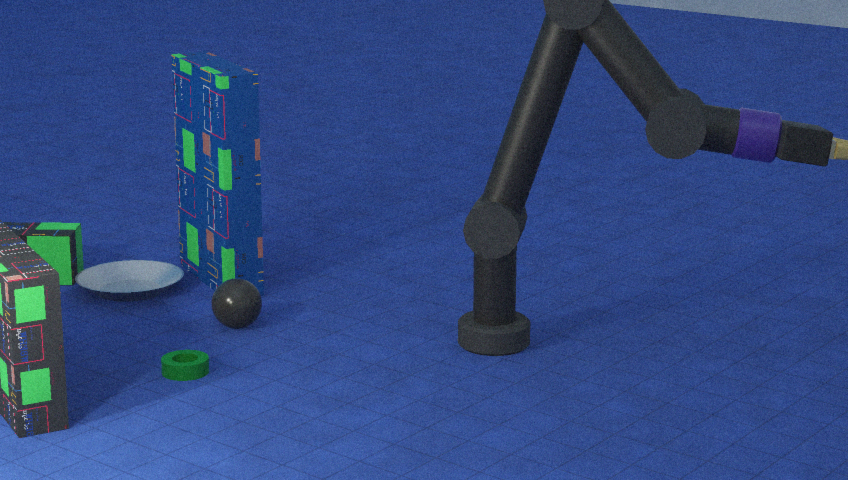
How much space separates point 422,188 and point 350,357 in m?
0.852

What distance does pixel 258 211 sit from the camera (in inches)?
88.36

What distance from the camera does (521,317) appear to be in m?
2.089

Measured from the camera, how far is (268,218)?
267.0 cm

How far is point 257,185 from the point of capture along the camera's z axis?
87.94 inches

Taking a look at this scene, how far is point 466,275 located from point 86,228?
0.654 metres

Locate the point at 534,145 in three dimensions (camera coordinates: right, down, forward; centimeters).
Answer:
(13.6, -11.6, 198.7)

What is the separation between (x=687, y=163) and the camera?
3043 millimetres

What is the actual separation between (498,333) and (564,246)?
0.506 m

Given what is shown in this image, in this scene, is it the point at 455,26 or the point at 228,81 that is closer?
the point at 228,81

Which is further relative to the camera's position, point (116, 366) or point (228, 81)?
point (228, 81)

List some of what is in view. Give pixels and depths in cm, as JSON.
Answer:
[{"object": "ball", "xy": [236, 303], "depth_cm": 211.2}]

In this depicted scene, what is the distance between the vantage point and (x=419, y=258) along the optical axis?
2.456 metres

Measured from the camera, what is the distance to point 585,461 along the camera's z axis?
1744 mm

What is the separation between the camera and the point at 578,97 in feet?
11.946

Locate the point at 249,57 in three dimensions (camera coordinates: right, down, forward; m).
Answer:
(-0.444, -0.465, 4.125)

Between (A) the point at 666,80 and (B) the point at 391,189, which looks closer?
(A) the point at 666,80

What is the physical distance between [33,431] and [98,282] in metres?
0.531
